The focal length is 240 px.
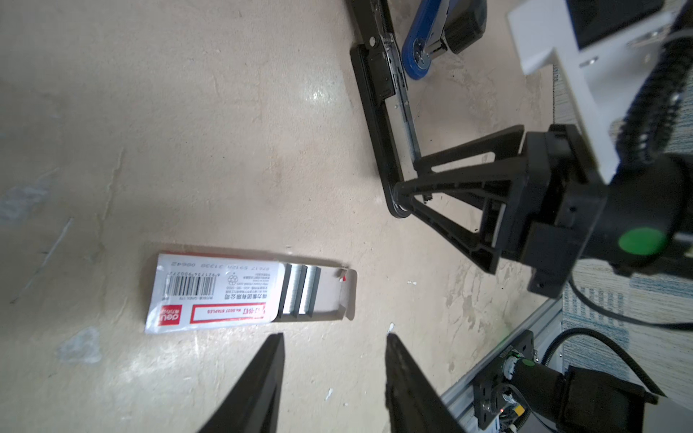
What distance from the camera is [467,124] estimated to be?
0.319 metres

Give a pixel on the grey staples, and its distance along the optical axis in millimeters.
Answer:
(300,291), 179 millimeters

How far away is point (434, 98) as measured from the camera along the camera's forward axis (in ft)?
0.915

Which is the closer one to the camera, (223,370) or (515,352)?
(223,370)

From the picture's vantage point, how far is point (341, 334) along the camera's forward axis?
21.0cm

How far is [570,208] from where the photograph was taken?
11.4 centimetres

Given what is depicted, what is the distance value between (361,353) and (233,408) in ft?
0.612

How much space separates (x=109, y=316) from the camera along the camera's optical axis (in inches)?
4.97

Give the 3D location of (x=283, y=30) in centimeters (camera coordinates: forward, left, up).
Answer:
(17.7, 3.5, 12.2)

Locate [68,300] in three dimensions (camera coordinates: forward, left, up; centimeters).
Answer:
(11.8, 12.8, -4.2)

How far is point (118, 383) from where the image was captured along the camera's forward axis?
0.129 meters

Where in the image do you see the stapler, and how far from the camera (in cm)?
[378, 112], 21.7 cm

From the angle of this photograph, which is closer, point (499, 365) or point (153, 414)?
point (153, 414)

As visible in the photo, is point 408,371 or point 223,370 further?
point 223,370

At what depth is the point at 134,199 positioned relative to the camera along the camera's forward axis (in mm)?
131

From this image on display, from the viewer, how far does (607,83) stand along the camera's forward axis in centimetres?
12.0

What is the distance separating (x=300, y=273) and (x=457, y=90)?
0.943 ft

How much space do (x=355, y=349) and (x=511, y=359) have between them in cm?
31.7

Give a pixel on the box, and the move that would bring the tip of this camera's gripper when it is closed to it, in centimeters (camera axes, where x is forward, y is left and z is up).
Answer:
(210, 296), offset (4.8, 7.1, 0.3)

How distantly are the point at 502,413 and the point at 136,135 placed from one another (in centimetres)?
54.4
